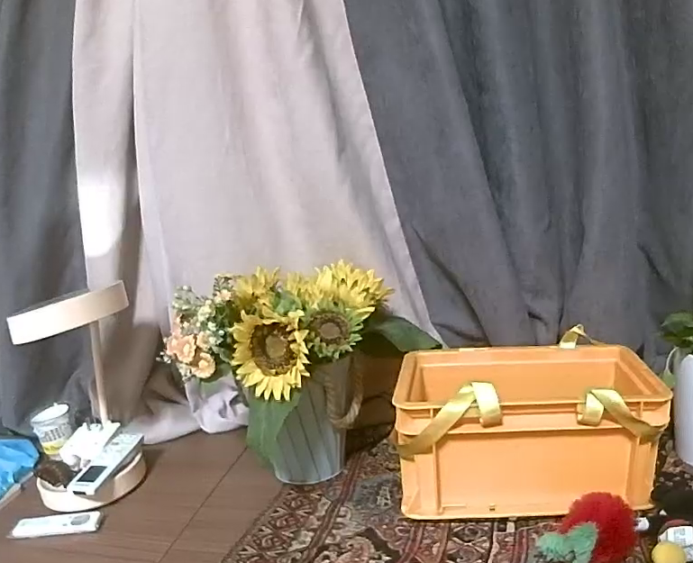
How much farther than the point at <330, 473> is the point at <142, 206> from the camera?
14.5 centimeters
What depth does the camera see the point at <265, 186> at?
79.8 centimeters
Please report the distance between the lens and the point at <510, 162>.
71.3 centimeters
